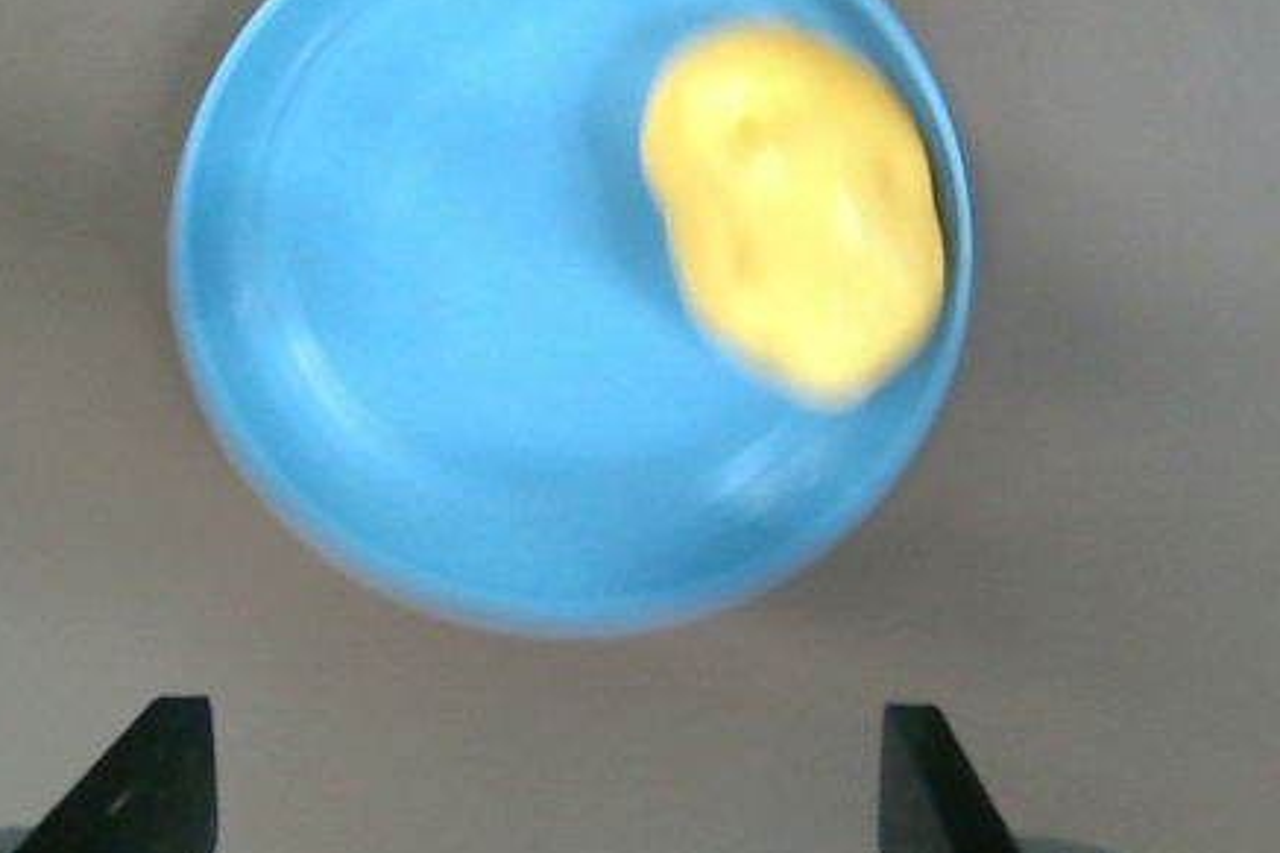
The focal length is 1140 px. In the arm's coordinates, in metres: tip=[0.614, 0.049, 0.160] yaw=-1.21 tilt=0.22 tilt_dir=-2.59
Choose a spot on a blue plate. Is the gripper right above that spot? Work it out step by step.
Blue plate: pixel (446, 356)
Where the gripper would land: (563, 351)
Error right in the image ≈ -0.031 m
Error up in the image ≈ 0.000 m
Image right, in the arm's axes = (cos(yaw), sin(yaw)) = (cos(-1.21), sin(-1.21)) = (0.353, -0.936)
Image up, in the arm's axes = (-sin(yaw), cos(yaw)) = (0.936, 0.353)
Move = error right × image right + error up × image up = -0.031 × (0.353, -0.936) + 0.000 × (0.936, 0.353) = (-0.011, 0.029) m
New position = tip + move = (0.614, 0.049) + (-0.011, 0.029) = (0.603, 0.078) m
Length of the move = √((-0.011)² + 0.029²) = 0.031 m
Lined up (within 0.02 m)? 0.031 ≥ 0.02, so no
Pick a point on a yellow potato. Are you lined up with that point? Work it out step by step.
Yellow potato: pixel (786, 165)
Where the gripper would land: (563, 351)
Error right in the image ≈ 0.051 m
Error up in the image ≈ 0.059 m
Image right, in the arm's axes = (cos(yaw), sin(yaw)) = (cos(-1.21), sin(-1.21)) = (0.353, -0.936)
Image up, in the arm's axes = (-sin(yaw), cos(yaw)) = (0.936, 0.353)
Move = error right × image right + error up × image up = 0.051 × (0.353, -0.936) + 0.059 × (0.936, 0.353) = (0.073, -0.027) m
New position = tip + move = (0.614, 0.049) + (0.073, -0.027) = (0.687, 0.022) m
Length of the move = √(0.073² + (-0.027)²) = 0.078 m
Lined up (within 0.02 m)? 0.078 ≥ 0.02, so no
